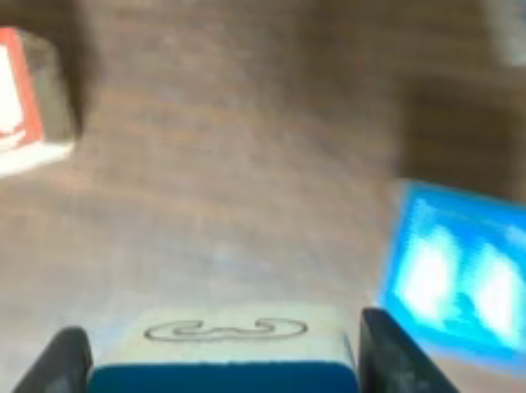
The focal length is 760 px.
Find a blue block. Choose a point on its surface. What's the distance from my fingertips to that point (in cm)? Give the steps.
Where the fingertips would meet: pixel (203, 387), depth: about 9.5 cm
Blue block: pixel (475, 256), depth: about 15.6 cm
Forward = object depth - fingertip depth = 15.6 - 9.5 = 6.1 cm
Right of the fingertips: about 5.6 cm
Down from the fingertips: about -0.4 cm
Total distance = sqrt(forward^2 + right^2 + down^2) = sqrt(6.1^2 + 5.6^2 + (-0.4)^2) = 8.3 cm
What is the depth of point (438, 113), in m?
0.19
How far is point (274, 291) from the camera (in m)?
0.19
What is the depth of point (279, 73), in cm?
19.4
